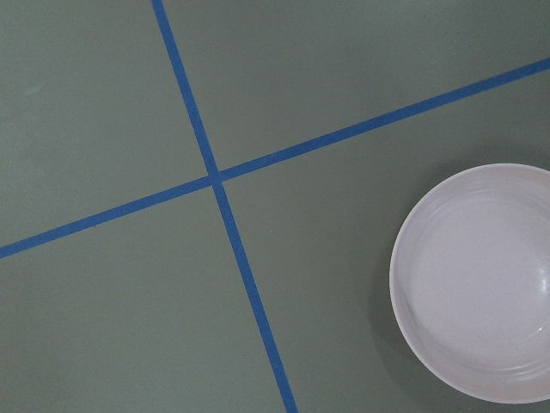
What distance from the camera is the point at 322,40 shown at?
38.2cm

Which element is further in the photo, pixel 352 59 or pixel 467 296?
pixel 352 59

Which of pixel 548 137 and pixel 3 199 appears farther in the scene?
pixel 3 199

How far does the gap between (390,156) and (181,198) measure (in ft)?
0.659

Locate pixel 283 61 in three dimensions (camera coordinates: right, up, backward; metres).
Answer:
(0.008, 0.141, -0.383)

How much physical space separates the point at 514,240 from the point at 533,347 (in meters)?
0.094

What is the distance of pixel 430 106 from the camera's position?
1.225ft

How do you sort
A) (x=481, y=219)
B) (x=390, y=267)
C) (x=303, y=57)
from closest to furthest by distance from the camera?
(x=390, y=267) < (x=481, y=219) < (x=303, y=57)

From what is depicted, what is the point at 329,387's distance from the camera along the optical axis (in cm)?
36.3

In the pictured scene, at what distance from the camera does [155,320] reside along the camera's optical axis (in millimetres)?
375

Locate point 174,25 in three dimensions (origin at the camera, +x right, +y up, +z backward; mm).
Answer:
(-99, 179, -391)

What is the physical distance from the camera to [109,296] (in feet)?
1.242

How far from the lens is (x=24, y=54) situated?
397 mm

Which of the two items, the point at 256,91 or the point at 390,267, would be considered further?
the point at 256,91

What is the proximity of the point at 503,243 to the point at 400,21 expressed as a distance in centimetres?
22.7

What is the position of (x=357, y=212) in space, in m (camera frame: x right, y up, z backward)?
(0.077, -0.004, -0.371)

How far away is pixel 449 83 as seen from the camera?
374mm

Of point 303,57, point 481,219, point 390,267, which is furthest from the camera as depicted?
point 303,57

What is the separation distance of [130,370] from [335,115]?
308mm

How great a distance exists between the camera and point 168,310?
14.76 inches

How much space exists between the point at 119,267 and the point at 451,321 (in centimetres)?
31.0

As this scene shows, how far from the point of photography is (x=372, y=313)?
365 millimetres

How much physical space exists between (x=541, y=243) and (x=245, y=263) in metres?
0.267
